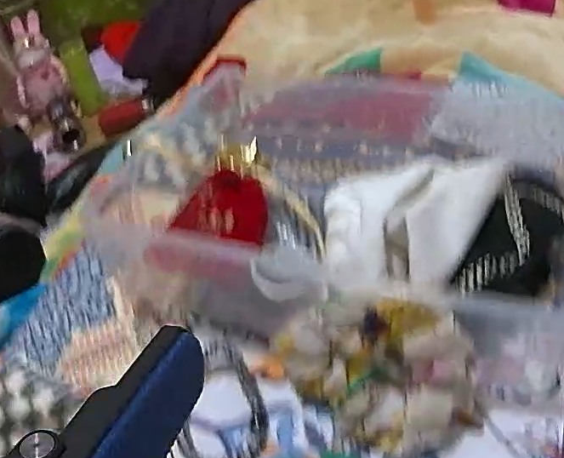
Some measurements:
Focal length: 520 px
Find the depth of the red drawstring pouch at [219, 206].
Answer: 28.4 cm
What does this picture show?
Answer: It shows a see-through plastic container with a red pouch, something white and a black patterned item inside, resting on patterned fabric with a dark blue and black gripper finger at the lower left.
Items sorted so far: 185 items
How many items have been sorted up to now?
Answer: So far, 185 items have been sorted.
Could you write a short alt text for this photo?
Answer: A blurry view of a clear plastic bin holding small items on a colorful patterned cloth.
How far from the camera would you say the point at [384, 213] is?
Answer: 25.2 cm
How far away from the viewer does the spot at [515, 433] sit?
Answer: 21.4 cm
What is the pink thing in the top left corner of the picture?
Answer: It looks like a pink toy rabbit with upright ears.
